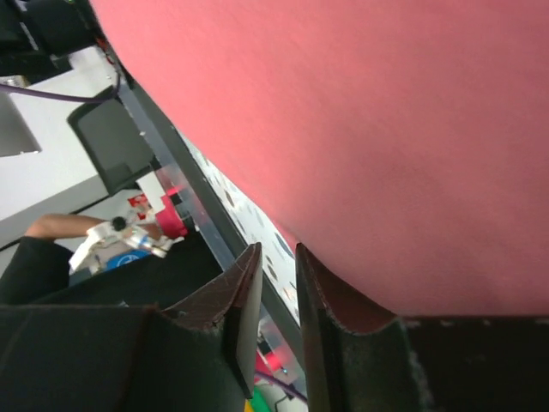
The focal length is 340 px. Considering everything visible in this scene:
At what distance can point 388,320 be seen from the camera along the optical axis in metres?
0.07

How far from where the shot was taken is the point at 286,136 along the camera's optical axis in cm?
10.5

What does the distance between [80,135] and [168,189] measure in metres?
0.79

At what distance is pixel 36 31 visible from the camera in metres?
0.39

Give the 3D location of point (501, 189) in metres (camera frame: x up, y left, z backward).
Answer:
(0.004, -0.035, -0.053)

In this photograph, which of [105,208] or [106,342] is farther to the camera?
[105,208]

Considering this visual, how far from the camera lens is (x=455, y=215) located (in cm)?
6.4

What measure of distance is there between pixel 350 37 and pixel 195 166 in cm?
30.4

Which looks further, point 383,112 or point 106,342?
point 383,112

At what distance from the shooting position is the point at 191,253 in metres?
0.97

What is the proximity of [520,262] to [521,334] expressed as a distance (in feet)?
0.10

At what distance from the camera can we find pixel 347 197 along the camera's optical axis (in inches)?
3.68

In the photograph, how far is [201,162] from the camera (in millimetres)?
312

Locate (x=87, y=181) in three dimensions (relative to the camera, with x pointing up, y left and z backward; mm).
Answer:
(200, 1308, -2253)

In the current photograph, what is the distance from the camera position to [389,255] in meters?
0.09

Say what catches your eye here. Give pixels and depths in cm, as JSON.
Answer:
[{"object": "cloth", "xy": [386, 129], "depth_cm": 6.8}]

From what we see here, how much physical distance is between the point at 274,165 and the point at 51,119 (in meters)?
2.53
